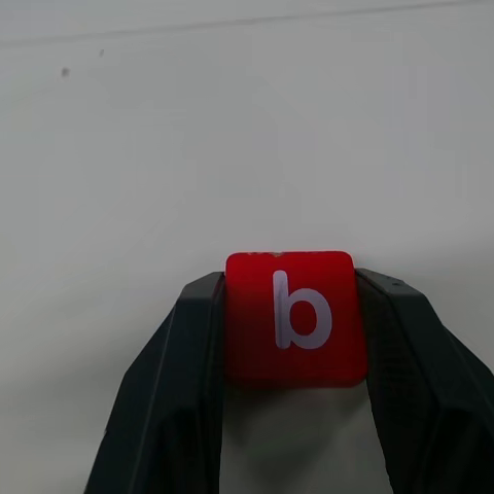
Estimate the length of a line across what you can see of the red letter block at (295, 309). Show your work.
Physical size ≈ 3.0 cm
Endpoints: (294, 253), (297, 387)
Size in the image = √((297 − 294)² + (387 − 253)²) = 134 px
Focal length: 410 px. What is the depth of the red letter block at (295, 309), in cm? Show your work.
Depth = focal length × physical size / size in the image = 410 × 3.0 / 134 = 9.2 cm
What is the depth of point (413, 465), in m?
0.066
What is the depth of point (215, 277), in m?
0.092
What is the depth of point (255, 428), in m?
0.095
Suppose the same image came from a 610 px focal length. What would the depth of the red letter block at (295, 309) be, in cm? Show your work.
Depth = focal length × physical size / size in the image = 610 × 3.0 / 134 = 13.7 cm
